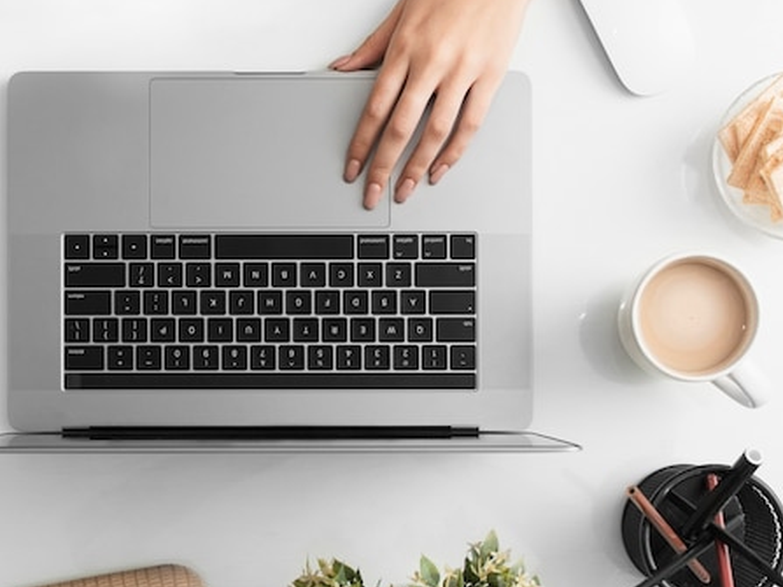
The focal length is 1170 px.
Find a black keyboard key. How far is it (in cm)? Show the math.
Pixel: (284, 246)
Endpoints: (216, 246), (352, 246)
Span in the image = 352 − 216 = 136 px
Real span ≈ 8.9 cm
Distance = focal length × real span ÷ span in the image = 1170 × 8.9 ÷ 136 = 76.6 cm
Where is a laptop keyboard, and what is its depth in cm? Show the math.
Pixel: (270, 311)
Endpoints: (63, 311), (473, 311)
Span in the image = 473 − 63 = 410 px
Real span ≈ 26.7 cm
Distance = focal length × real span ÷ span in the image = 1170 × 26.7 ÷ 410 = 76.2 cm
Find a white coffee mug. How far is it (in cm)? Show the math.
Pixel: (696, 325)
Endpoints: (641, 275), (768, 391)
Span in the image = √((768 − 641)² + (391 − 275)²) = 172 px
Real span ≈ 11.0 cm
Distance = focal length × real span ÷ span in the image = 1170 × 11.0 ÷ 172 = 74.8 cm
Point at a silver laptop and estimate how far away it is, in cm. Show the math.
Pixel: (260, 272)
Endpoints: (7, 230), (528, 314)
Span in the image = √((528 − 7)² + (314 − 230)²) = 528 px
Real span ≈ 34.5 cm
Distance = focal length × real span ÷ span in the image = 1170 × 34.5 ÷ 528 = 76.4 cm
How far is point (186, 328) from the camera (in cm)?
76.2
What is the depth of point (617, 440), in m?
0.793
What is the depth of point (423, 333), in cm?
76.2
